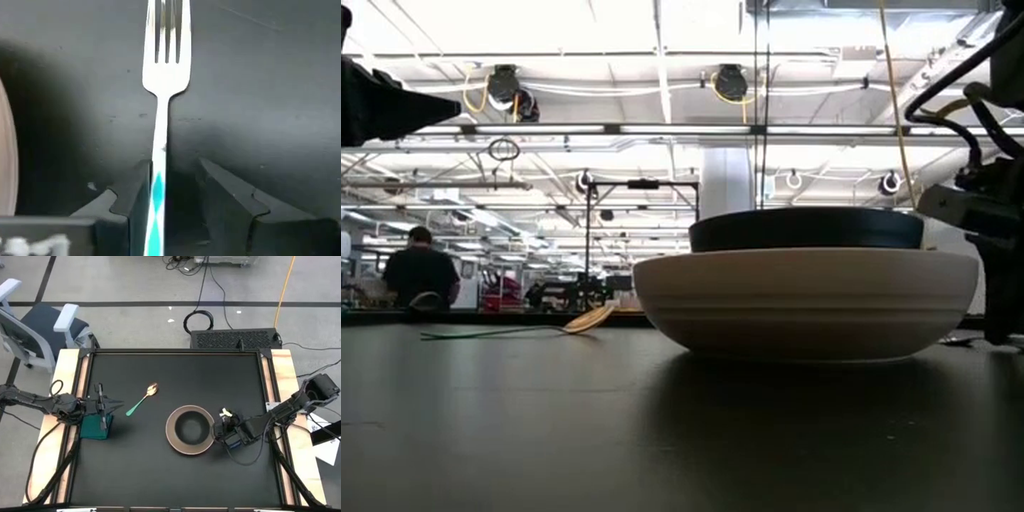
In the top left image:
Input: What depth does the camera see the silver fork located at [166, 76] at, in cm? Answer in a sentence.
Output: Measured from the camera, the silver fork located at [166, 76] is 11.5 cm away.
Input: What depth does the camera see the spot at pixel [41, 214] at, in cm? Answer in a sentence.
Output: The spot at pixel [41, 214] appears at a camera distance of 11.6 cm.
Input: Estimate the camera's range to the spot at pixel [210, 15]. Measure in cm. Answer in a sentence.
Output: The depth of the spot at pixel [210, 15] is 11.7 cm.
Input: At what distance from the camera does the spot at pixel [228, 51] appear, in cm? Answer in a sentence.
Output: The estimated depth of the spot at pixel [228, 51] from the camera is 11.5 cm.
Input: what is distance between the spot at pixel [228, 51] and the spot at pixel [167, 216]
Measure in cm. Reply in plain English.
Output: Straight-line distance, the spot at pixel [228, 51] to the spot at pixel [167, 216]: 8.7 cm.
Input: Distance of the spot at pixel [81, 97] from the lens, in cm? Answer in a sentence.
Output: In camera coordinates, the spot at pixel [81, 97] has a depth of 11.9 cm.
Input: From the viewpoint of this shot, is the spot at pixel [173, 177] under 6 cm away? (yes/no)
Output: no
